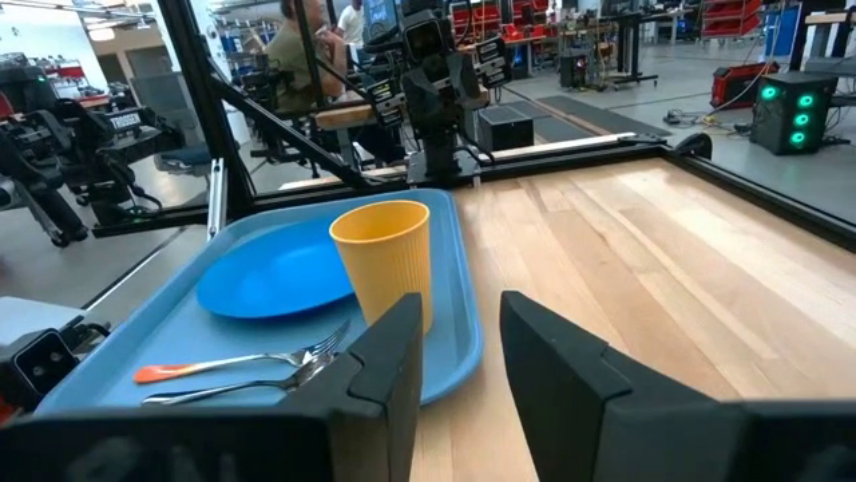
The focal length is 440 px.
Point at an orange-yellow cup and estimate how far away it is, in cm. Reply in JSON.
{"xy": [393, 276], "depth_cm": 33.5}
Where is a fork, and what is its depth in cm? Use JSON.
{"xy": [153, 374], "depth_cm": 37.6}
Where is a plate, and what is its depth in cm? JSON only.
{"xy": [281, 275], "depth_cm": 53.5}
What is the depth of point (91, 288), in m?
2.481
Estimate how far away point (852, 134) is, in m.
3.146
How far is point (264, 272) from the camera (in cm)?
54.6
